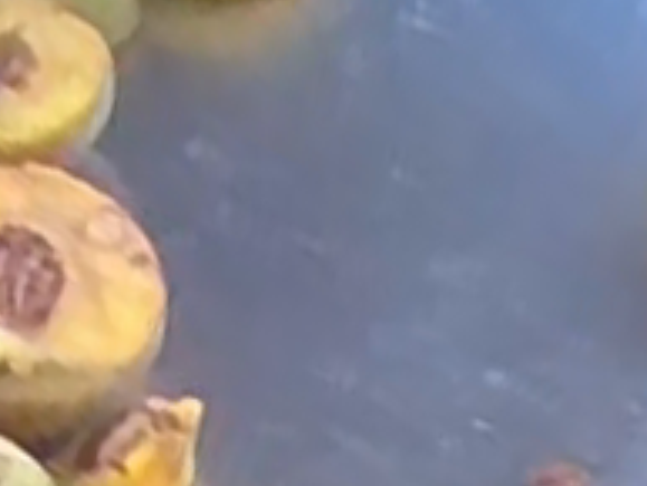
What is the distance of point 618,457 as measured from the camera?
44.4 centimetres

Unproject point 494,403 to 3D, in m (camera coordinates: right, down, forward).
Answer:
(0.039, 0.037, 0.456)

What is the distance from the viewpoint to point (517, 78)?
1.834 feet

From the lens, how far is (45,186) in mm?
463

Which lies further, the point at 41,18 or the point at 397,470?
the point at 41,18

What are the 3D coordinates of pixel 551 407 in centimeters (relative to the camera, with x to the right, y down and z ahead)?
(5.2, 3.7, 45.5)

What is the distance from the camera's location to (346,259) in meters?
0.497

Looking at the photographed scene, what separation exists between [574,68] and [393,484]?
17.5 cm

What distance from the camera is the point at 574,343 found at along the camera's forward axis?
47.4 centimetres

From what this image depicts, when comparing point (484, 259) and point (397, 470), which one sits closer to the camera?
point (397, 470)

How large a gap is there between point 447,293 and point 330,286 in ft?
0.094

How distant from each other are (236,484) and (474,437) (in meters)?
0.054

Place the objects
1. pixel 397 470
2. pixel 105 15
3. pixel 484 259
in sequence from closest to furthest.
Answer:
pixel 397 470 < pixel 484 259 < pixel 105 15

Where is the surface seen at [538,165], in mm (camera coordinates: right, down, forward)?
(57, -20, 529)

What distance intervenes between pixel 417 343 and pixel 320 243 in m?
0.042

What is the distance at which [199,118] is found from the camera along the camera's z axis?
53.2cm

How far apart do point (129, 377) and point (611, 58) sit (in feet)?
0.678

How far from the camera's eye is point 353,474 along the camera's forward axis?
1.453 feet

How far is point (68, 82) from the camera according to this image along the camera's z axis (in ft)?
1.637

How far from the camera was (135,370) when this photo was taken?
1.421 ft

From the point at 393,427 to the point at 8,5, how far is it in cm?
15.9

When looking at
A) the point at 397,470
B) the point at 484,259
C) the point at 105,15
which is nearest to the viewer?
the point at 397,470
